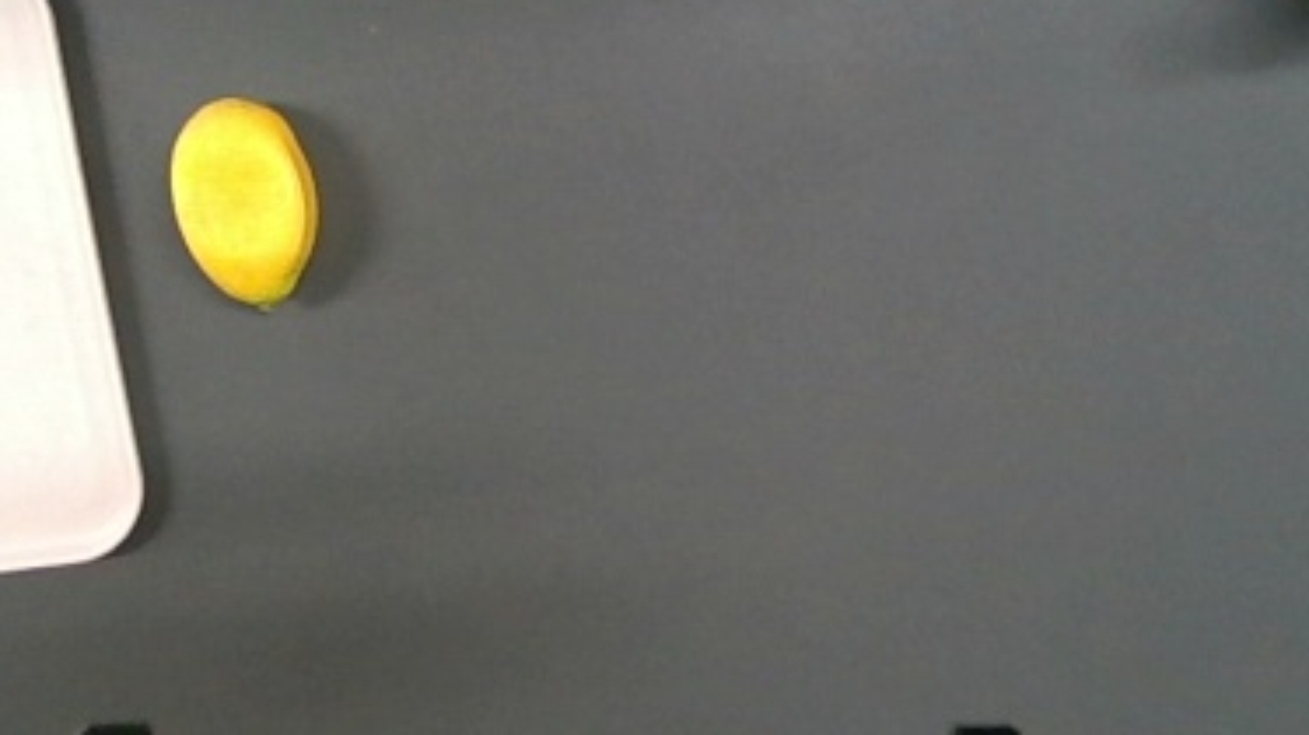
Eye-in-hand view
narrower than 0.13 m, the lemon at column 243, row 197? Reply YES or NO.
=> YES.
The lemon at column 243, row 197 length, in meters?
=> 0.08
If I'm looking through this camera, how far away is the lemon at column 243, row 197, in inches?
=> 21
